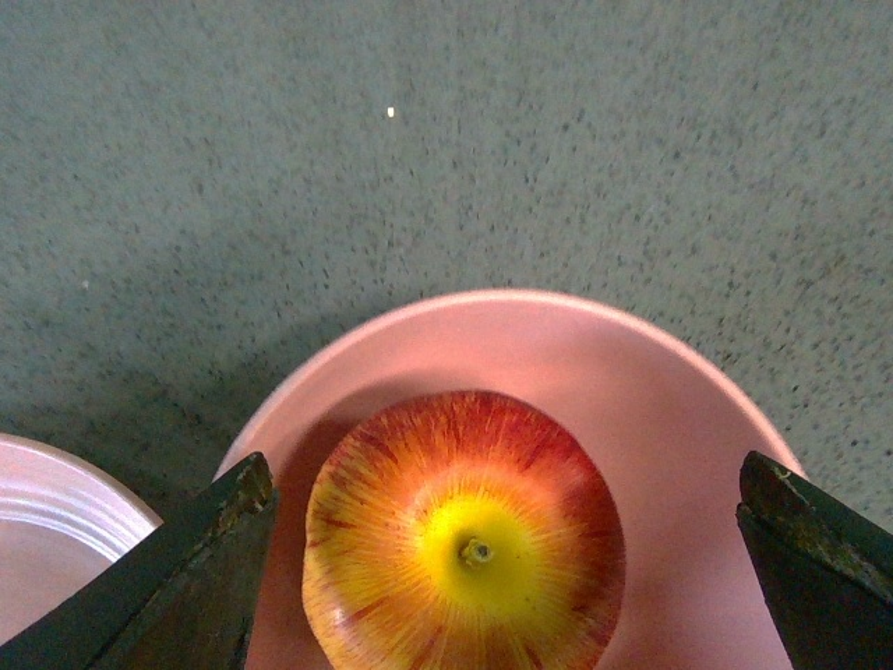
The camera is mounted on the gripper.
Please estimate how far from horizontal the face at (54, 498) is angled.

approx. 46°

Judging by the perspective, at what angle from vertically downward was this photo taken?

approx. 25°

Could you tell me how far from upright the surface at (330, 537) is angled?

approx. 73°

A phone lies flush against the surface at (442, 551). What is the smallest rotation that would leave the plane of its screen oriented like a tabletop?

approx. 7°

